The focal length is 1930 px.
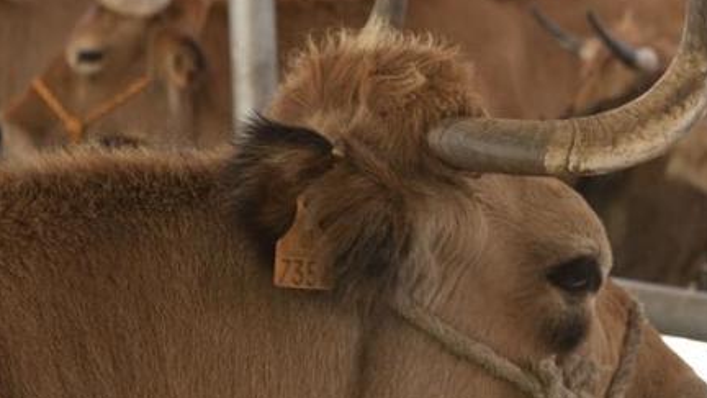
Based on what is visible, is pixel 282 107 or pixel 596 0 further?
pixel 596 0

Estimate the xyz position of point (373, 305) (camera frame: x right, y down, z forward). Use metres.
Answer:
(0.02, 0.13, 2.35)

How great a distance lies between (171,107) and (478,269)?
4126 millimetres

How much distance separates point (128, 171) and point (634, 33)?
160 inches

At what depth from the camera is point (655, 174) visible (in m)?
5.86

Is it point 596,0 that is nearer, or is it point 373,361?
point 373,361

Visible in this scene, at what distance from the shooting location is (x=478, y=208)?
7.89 feet

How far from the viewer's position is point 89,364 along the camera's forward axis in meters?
2.21

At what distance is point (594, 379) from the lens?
8.25ft

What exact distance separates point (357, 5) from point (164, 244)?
13.5ft

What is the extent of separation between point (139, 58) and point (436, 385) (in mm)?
4294

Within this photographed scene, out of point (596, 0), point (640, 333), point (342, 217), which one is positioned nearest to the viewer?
point (342, 217)

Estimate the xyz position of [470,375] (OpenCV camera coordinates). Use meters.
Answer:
(0.15, 0.22, 2.39)

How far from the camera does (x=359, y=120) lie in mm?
2381

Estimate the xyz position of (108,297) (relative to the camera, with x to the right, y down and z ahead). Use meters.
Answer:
(-0.28, 0.11, 2.24)

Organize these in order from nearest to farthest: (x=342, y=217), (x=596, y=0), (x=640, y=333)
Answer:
1. (x=342, y=217)
2. (x=640, y=333)
3. (x=596, y=0)

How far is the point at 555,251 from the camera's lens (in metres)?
2.45

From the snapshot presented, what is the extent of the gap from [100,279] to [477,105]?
1.79ft

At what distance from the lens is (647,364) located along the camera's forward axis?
8.78ft

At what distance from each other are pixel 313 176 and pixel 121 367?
32 cm

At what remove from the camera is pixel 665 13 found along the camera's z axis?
6.96 meters

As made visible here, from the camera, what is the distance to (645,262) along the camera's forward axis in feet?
19.5
